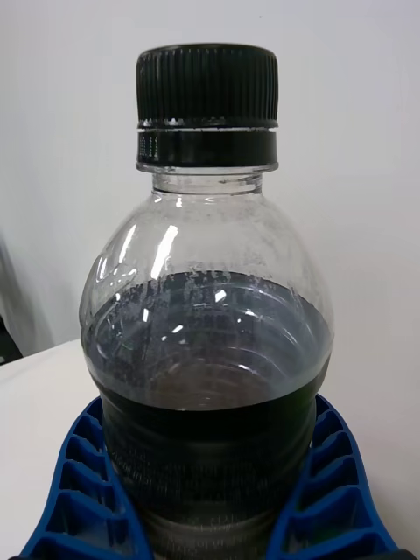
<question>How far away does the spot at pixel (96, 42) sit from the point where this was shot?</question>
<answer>Estimated at 533 millimetres.</answer>
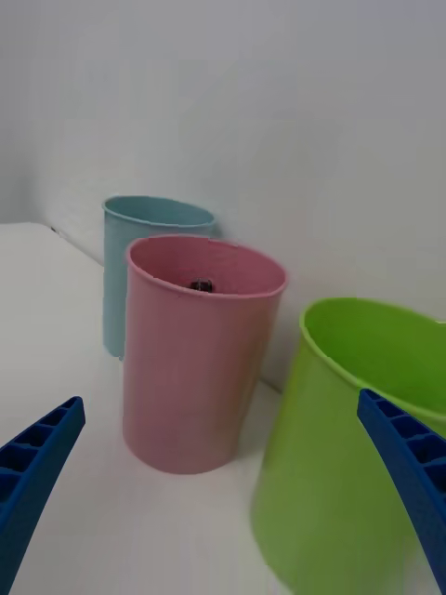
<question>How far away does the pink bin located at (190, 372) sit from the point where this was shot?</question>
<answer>Estimated at 338 millimetres.</answer>
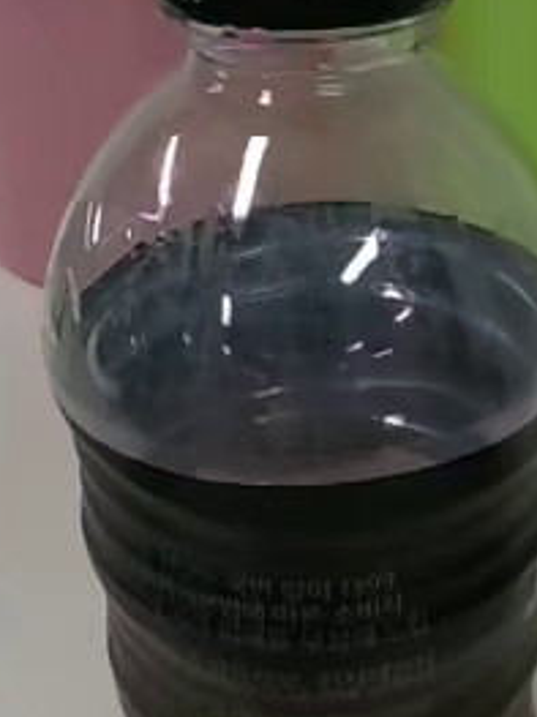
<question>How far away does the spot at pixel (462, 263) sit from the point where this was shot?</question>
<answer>Estimated at 117 millimetres.</answer>
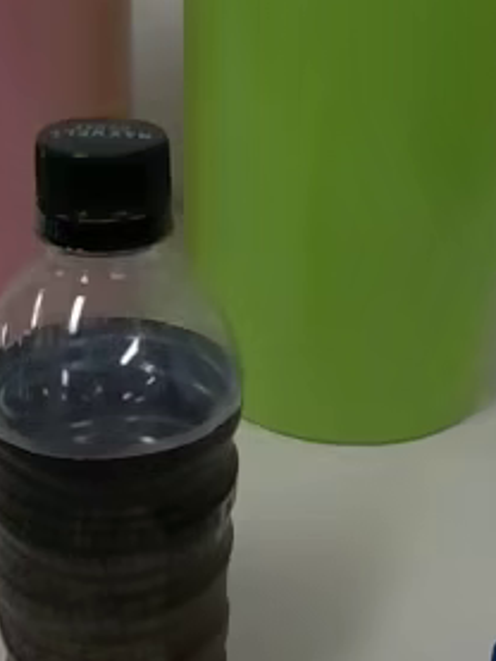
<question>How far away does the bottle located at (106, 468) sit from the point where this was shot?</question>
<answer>Estimated at 212 millimetres.</answer>
